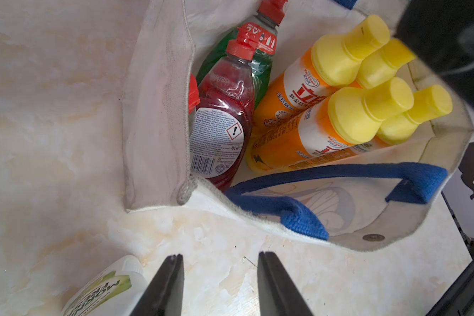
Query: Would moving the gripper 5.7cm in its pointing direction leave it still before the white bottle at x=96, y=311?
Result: No.
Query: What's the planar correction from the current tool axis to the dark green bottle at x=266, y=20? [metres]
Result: Right 0.055m, then up 0.073m.
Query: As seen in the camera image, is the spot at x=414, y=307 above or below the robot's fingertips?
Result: Below.
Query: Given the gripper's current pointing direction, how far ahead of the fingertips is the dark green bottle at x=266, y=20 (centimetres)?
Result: About 23.3cm.
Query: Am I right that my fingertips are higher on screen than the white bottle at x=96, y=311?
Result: Yes.
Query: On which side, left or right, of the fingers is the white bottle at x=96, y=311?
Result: Left.
